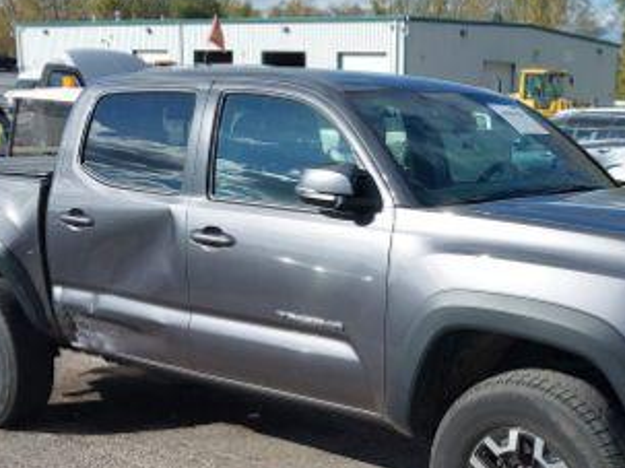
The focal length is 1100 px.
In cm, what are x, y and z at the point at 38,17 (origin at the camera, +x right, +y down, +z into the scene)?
(-1950, -1540, 8375)

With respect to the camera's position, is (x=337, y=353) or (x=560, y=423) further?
(x=337, y=353)

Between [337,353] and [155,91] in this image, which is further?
[155,91]

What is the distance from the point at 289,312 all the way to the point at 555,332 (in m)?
1.27

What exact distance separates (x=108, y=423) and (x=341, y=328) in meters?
2.36

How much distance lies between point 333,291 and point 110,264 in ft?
4.66

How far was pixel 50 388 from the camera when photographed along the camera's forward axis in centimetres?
605

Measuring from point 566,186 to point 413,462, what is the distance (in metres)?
1.61

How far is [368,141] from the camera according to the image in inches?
177

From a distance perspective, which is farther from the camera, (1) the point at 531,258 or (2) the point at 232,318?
(2) the point at 232,318

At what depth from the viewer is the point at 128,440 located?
5.91 metres

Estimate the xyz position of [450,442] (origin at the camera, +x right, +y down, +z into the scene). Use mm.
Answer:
(506, 766, 3973)

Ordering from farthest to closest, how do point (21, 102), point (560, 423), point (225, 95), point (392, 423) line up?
point (21, 102)
point (225, 95)
point (392, 423)
point (560, 423)

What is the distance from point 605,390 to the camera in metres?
3.83

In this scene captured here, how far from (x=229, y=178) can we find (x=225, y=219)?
21 centimetres

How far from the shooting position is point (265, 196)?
4.76m

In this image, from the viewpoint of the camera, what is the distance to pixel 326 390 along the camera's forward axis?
4.47 m

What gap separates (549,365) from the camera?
3.99 metres

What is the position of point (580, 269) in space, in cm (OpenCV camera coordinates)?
(91, 12, 368)

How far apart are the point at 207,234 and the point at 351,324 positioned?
2.93 feet

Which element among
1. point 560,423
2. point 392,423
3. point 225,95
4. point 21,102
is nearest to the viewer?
point 560,423

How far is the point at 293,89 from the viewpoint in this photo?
4827mm

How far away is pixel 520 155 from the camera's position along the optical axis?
4915mm
